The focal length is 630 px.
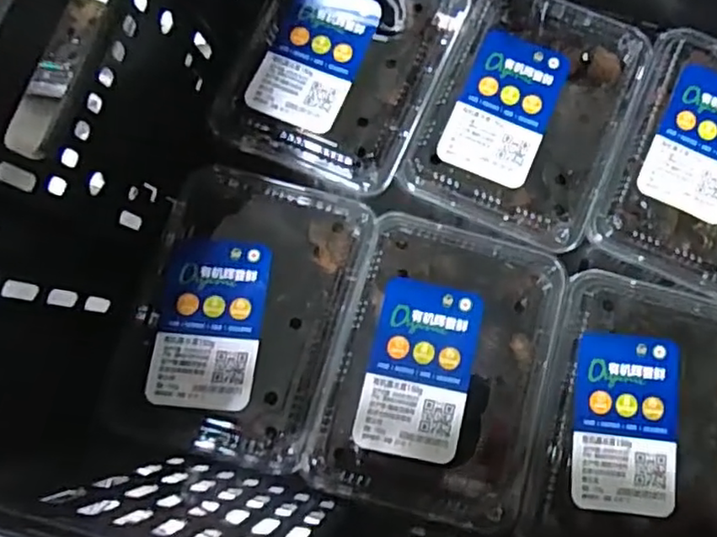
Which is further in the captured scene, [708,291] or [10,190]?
[708,291]

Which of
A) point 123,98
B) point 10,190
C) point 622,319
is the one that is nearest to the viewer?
point 10,190

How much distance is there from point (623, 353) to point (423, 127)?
196 mm

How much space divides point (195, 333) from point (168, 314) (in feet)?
0.07

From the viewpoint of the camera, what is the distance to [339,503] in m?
0.38

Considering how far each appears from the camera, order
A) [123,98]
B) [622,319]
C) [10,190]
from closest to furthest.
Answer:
[10,190] → [123,98] → [622,319]

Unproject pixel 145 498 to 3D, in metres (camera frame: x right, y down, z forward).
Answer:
(-0.090, 0.099, 0.299)

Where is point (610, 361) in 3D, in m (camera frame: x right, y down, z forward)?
(0.152, 0.056, 0.361)

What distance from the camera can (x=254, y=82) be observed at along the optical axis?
419 mm

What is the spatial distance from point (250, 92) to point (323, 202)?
0.09 m

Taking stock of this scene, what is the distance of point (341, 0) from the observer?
42.1 cm

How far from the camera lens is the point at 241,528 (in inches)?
11.55

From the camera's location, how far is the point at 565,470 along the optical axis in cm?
35.8

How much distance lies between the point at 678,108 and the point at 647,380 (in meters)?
0.18

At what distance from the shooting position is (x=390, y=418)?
1.214 ft

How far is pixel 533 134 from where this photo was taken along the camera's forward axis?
0.39 m

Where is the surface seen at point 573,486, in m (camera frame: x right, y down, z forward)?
(0.123, 0.124, 0.349)

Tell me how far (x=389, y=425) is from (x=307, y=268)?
0.364 feet

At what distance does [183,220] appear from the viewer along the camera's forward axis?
435mm

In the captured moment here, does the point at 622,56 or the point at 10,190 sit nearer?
the point at 10,190

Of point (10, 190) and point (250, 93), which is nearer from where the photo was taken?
point (10, 190)

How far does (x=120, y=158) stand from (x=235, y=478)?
191mm

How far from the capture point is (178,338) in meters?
0.40
